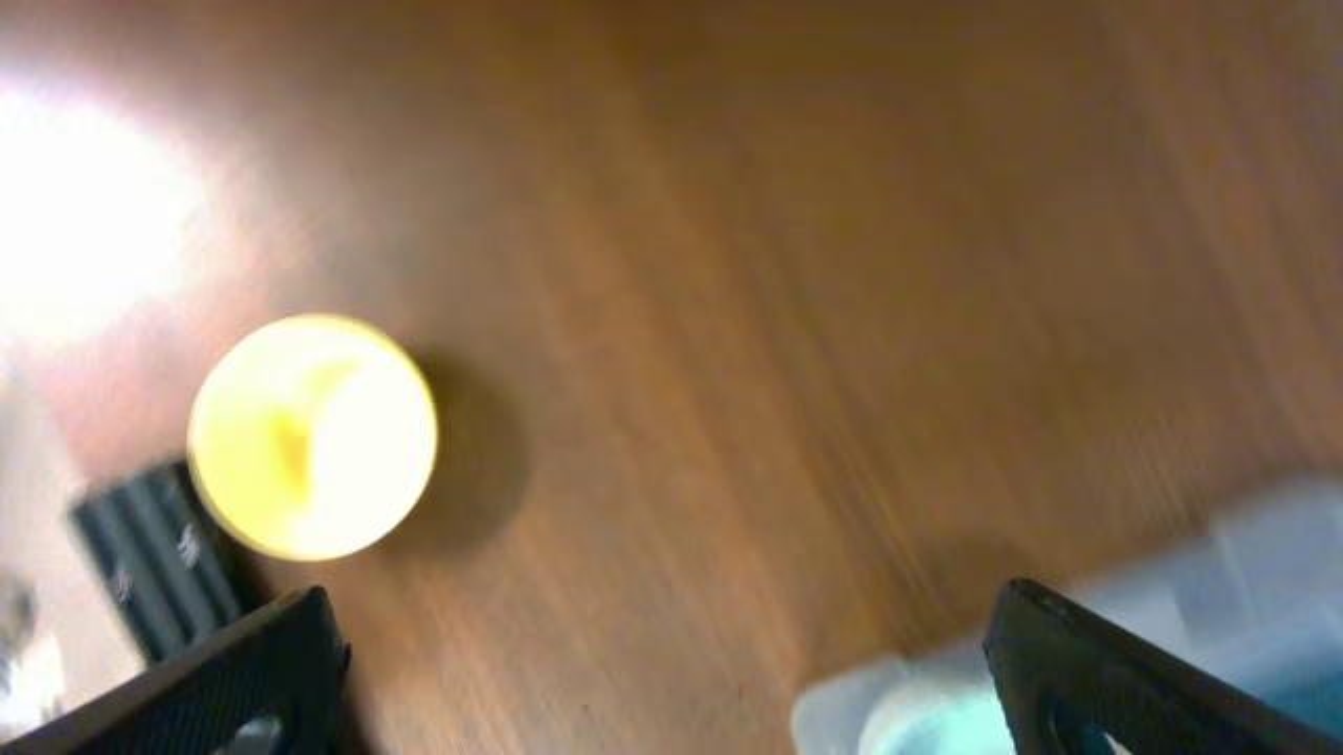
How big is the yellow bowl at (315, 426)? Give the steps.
Actual span ≈ 12.9 cm
Opposite edges: (312, 315), (312, 558)
Span in pixels = 558 − 315 = 243 px
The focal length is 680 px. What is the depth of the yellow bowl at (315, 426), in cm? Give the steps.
Depth = focal length × actual span / span in pixels = 680 × 12.9 / 243 = 36.1 cm
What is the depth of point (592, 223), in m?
0.391
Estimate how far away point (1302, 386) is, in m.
0.408
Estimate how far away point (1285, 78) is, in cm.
40.5
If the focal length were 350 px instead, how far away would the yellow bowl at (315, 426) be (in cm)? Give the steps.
Depth = focal length × actual span / span in pixels = 350 × 12.9 / 243 = 18.6 cm
